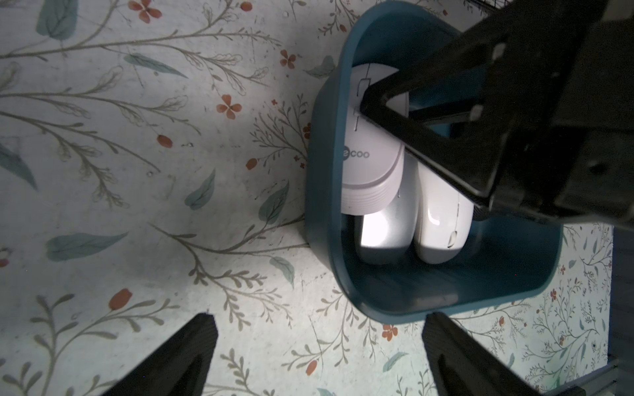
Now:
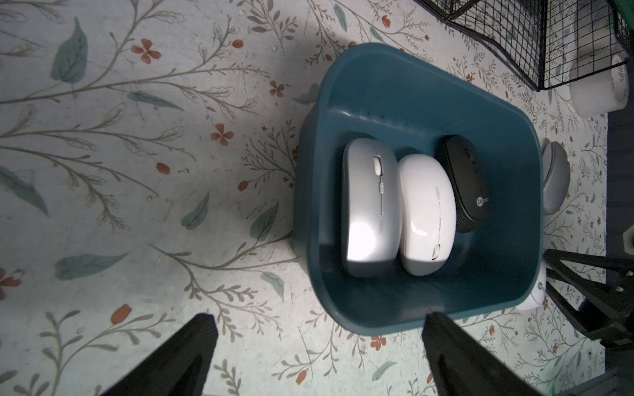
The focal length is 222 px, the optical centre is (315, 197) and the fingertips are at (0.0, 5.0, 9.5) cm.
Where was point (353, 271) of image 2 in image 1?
[366, 258]
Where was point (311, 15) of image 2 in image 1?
out of view
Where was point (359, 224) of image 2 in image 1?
[375, 208]
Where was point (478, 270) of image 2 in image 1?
[491, 260]
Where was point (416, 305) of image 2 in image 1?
[430, 295]
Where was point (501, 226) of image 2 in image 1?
[516, 215]
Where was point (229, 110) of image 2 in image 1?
[237, 80]
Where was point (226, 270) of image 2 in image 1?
[233, 254]
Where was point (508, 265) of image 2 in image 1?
[519, 257]
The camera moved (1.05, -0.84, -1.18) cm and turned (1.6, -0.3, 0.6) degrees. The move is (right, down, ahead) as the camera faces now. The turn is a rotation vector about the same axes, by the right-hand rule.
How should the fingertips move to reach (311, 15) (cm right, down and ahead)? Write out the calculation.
In image 1: out of view, so can't triangulate
Depth ≈ 18.8 cm
Right of the camera ≈ -0.4 cm
Down from the camera ≈ -14.5 cm
Offset = (right, down, depth) − fingertips = (-0.4, -14.5, 18.8) − (0.0, 5.0, 9.5) = (-0.4, -19.5, 9.3) cm
Between the fingers? no
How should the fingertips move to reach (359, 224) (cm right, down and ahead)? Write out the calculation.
In image 1: (375, 208)
Lens distortion: small
Corrected for the turn = (375, 208) rotated by (-1.6, 0.3, -0.6) degrees = (376, 214)
Parallax in x = 376 − 359 = 17 px
Pixels from centre = 376 − 315 = 61 px
Depth = (focal length × move right − pixels from centre × move ahead) / parallax = (222 × 1.05 − 61 × (-1.18)) / 17 = (233.1 − (-71.98)) / 17 = 305.08 / 17 = 17.9 cm
Right of the camera ≈ 3.5 cm
Down from the camera ≈ 2.0 cm
Offset = (right, down, depth) − fingertips = (3.5, 2.0, 17.9) − (0.0, 5.0, 9.5) = (3.5, -3.0, 8.4) cm
Between the fingers? no
